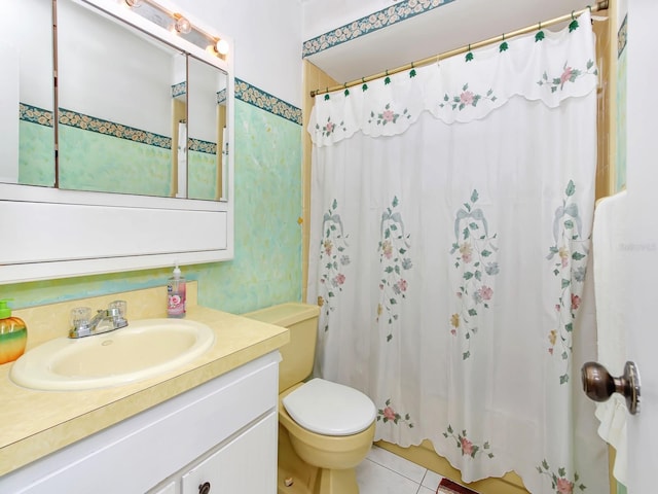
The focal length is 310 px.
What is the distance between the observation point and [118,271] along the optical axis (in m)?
1.04

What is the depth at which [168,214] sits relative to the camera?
3.86 ft

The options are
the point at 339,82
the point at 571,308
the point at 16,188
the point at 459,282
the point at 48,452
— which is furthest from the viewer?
the point at 339,82

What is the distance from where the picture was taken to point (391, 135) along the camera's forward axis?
1596mm

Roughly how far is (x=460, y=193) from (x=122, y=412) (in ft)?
4.67

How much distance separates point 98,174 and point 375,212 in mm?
1205

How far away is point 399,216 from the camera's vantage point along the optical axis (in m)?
1.58

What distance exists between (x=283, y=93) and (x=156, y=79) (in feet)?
2.33

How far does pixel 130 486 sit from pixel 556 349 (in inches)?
57.0

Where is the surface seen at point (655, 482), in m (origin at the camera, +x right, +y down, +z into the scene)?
(0.39, 0.28, 0.37)

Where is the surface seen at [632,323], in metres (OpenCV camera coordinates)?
(0.46, 0.12, 0.46)

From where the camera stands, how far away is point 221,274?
1449 mm

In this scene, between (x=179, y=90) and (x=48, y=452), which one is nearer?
(x=48, y=452)

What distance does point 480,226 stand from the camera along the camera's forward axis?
4.51 ft

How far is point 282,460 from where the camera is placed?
1481 millimetres

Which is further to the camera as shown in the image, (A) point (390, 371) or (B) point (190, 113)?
(A) point (390, 371)

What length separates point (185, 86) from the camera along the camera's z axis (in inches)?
49.8

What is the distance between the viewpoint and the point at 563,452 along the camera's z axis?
3.92 ft

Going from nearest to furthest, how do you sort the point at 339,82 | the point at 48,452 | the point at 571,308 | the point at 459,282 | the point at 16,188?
the point at 48,452 < the point at 16,188 < the point at 571,308 < the point at 459,282 < the point at 339,82

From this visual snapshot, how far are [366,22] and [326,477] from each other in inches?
85.0

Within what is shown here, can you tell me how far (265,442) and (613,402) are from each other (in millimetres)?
1020

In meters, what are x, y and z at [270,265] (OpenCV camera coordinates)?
(-0.32, 0.10, 1.70)
